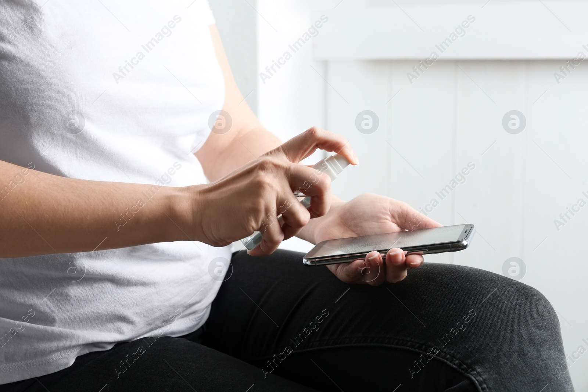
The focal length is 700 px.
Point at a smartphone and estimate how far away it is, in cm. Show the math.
Position in the image: (391, 241)
Endpoints: (304, 256), (473, 234)
Size in pixels = sqrt((473 - 304)^2 + (256 - 234)^2) = 170 px
Real size: about 14.4 cm
Distance from the camera = focal length * real size / size in pixels = 700 * 14.4 / 170 = 59.3 cm
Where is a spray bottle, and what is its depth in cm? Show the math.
Position in the image: (321, 165)
Endpoints: (246, 247), (343, 156)
Size in pixels = sqrt((343 - 246)^2 + (247 - 156)^2) = 133 px
Real size: about 10.8 cm
Distance from the camera = focal length * real size / size in pixels = 700 * 10.8 / 133 = 56.8 cm
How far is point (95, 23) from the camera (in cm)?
59.6
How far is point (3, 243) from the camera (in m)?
0.499
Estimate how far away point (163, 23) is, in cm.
66.2
